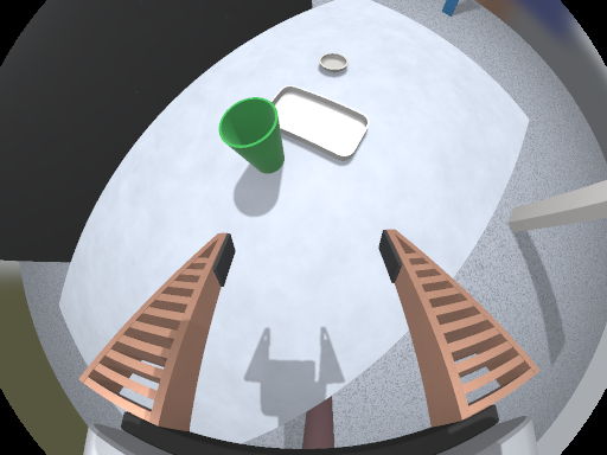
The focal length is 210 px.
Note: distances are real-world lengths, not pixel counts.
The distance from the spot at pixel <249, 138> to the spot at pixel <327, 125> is 12.8 centimetres.
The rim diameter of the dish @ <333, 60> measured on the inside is 5.0 centimetres.
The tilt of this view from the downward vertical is 8 degrees.
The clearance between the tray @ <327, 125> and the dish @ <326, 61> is 7.1 centimetres.
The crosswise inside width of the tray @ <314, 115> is 8.4 centimetres.
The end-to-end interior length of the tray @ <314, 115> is 16.0 centimetres.
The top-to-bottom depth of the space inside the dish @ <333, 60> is 1.3 centimetres.
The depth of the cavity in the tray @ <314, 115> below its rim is 1.4 centimetres.
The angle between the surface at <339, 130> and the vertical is 90 degrees.
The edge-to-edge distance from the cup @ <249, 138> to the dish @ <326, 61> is 18.5 centimetres.
